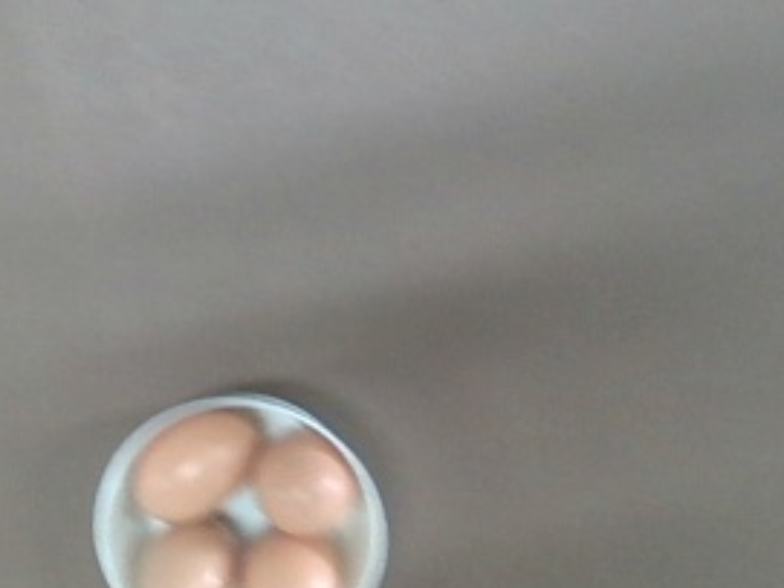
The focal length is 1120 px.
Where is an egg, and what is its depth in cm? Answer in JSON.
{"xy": [198, 462], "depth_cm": 46.8}
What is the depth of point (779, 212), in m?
0.47
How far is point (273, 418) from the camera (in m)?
0.48
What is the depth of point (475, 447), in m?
0.50
